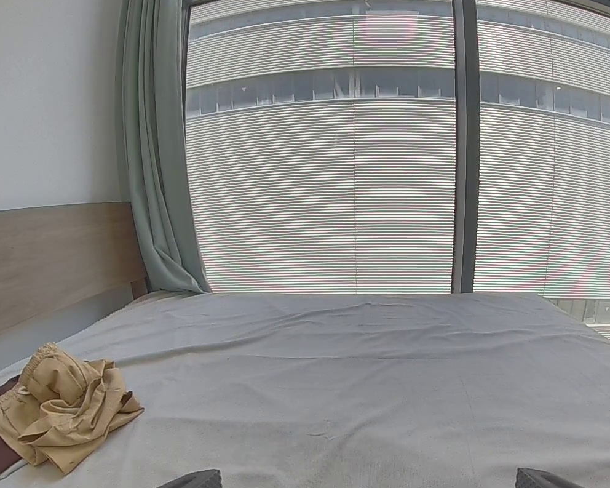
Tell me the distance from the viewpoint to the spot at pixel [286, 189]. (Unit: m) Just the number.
1.56
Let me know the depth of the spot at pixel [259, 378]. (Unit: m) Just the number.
0.69
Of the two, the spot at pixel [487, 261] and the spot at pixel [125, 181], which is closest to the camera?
spot at pixel [487, 261]
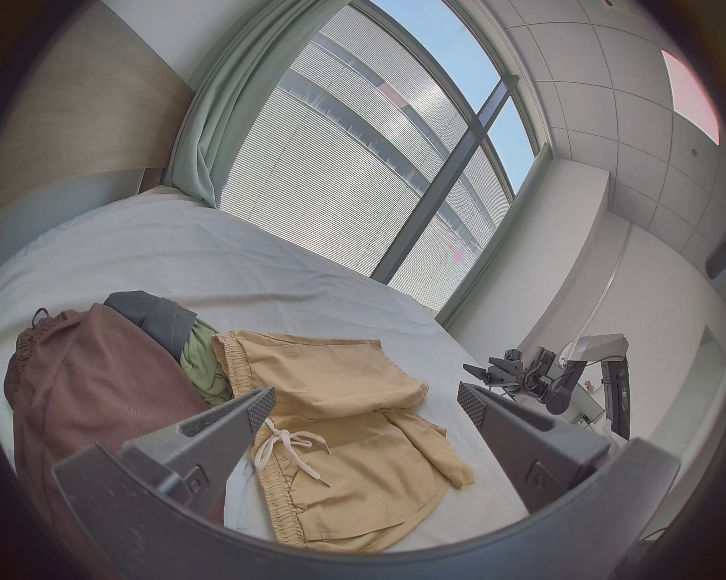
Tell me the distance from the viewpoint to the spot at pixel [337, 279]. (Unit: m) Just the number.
0.97
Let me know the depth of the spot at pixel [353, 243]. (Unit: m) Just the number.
1.41
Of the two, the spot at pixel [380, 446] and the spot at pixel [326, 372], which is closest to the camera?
spot at pixel [380, 446]
